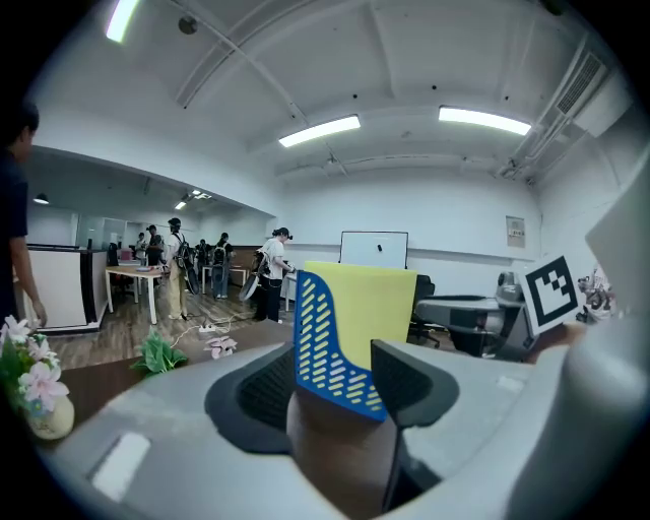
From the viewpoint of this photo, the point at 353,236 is 2.77 m away.
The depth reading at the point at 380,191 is 2.70 m.
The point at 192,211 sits 4.07 m from the camera.
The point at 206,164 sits 1.85 m from the camera.
